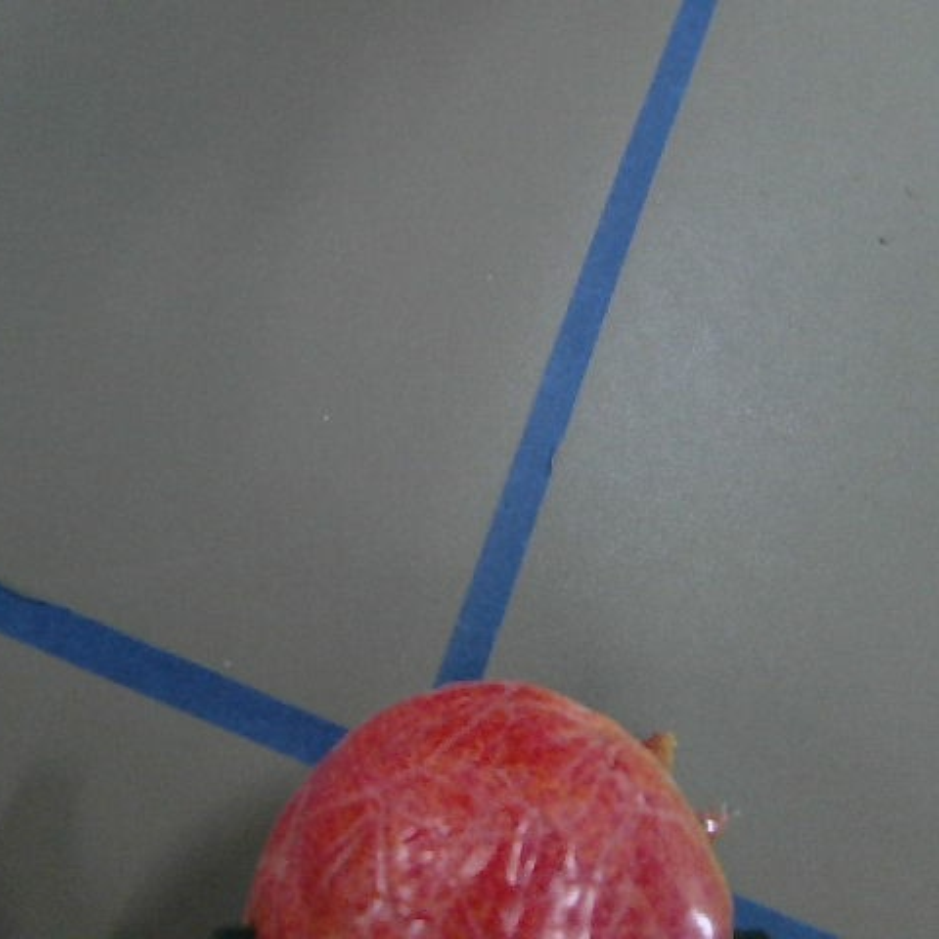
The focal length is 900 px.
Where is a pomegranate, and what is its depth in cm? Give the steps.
Location: (491, 810)
Edges: (286, 809), (691, 809)
Size in the image = 691 - 286 = 405 px
Actual size: about 6.5 cm
Distance = focal length * actual size / size in the image = 900 * 6.5 / 405 = 14.4 cm
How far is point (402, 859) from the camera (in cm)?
12.9
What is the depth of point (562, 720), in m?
0.146
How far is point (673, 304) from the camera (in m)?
0.242
